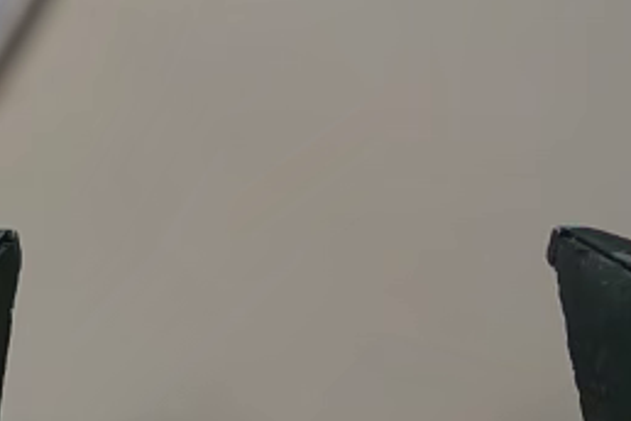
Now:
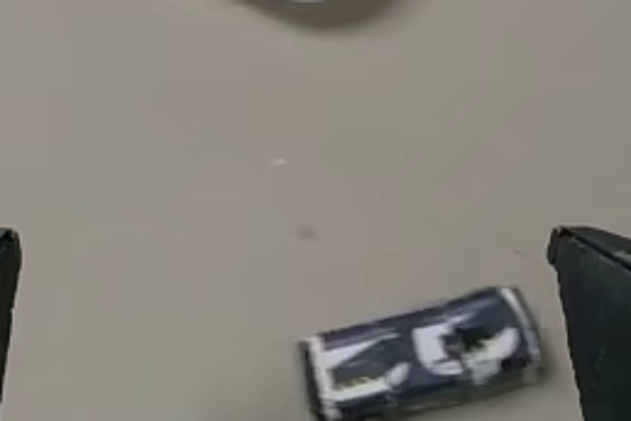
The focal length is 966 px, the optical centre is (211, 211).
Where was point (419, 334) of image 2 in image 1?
out of view
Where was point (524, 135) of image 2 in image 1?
[48, 289]
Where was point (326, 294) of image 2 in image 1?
out of view
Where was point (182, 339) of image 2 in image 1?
out of view
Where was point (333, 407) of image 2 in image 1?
out of view
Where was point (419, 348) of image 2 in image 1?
out of view
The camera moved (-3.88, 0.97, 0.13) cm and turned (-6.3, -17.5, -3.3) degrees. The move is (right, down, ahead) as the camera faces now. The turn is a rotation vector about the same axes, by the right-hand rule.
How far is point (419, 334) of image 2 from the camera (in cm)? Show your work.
Match in image 1: out of view, so can't triangulate
Depth ≈ 17.5 cm
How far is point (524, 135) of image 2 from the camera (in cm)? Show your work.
Match in image 1: (48, 289)
Lens distortion: small
Corrected for the turn = (48, 289) rotated by (6.3, 17.5, 3.3) degrees = (344, 181)
Disparity in x = 344 - 524 = -180 px
Pixels from centre = 344 - 211 = 133 px
Depth = (focal length * move right - pixels from centre * move ahead) / disparity = (966 * (-3.88) - 133 * 0.13) / (-180) = (-3748.08 - 17.29) / (-180) = -3765.37 / (-180) = 20.9 cm
